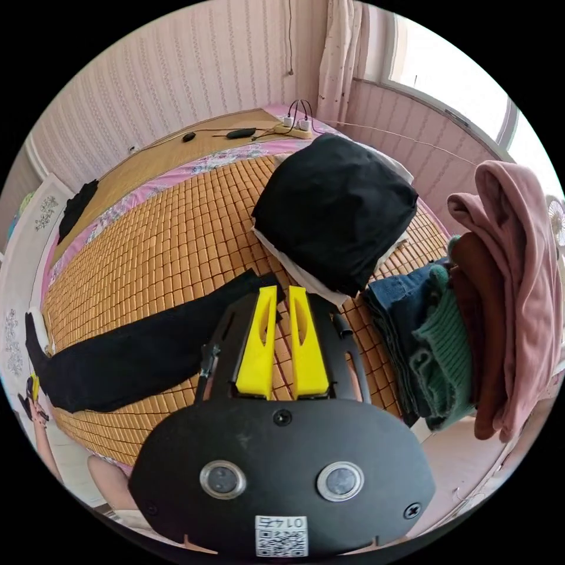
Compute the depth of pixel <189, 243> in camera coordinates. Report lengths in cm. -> 38.0 centimetres
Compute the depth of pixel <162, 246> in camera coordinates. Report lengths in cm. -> 38.1 centimetres
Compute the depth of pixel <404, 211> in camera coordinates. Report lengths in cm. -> 23.6 centimetres
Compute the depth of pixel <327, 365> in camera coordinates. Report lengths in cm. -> 6.6 centimetres
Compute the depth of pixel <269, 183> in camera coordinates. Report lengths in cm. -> 28.1 centimetres
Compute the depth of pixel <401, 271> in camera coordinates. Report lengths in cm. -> 34.3 centimetres
